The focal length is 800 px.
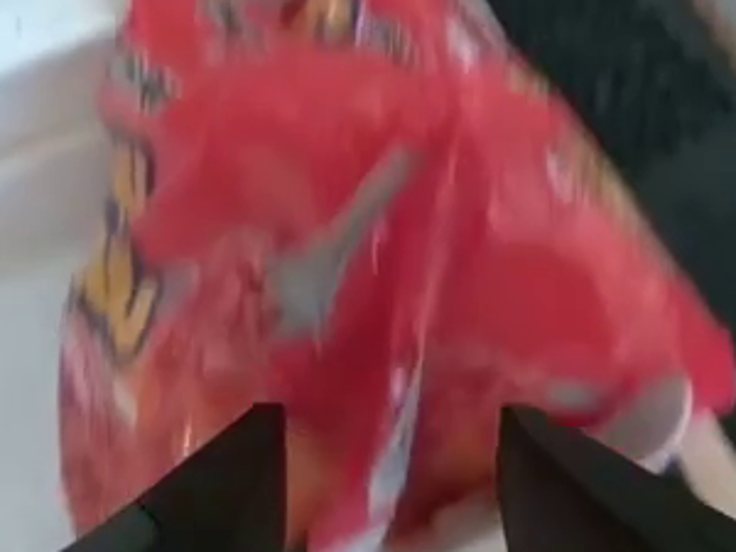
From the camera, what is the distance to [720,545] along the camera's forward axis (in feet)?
0.220

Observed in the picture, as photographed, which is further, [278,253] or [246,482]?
[278,253]

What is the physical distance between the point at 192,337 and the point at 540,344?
0.066 metres

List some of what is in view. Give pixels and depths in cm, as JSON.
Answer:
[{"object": "packet", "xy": [374, 474], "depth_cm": 13.6}]

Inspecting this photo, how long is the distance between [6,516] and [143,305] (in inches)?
4.86

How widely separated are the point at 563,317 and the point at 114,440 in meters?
0.087

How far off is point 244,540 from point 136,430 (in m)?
0.071

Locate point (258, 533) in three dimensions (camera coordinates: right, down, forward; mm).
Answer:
(-11, 27, 80)

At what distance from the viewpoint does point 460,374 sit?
0.514ft

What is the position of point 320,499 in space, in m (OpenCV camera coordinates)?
(-0.009, 0.040, 0.138)

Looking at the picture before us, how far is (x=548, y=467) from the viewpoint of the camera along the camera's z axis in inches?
3.38

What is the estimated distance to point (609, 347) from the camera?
0.154 m

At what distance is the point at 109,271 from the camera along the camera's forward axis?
145 millimetres

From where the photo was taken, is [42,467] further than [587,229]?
Yes

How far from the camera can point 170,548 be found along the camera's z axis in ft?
0.210

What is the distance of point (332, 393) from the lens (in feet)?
0.449

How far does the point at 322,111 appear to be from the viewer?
0.452 feet

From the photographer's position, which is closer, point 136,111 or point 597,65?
point 136,111
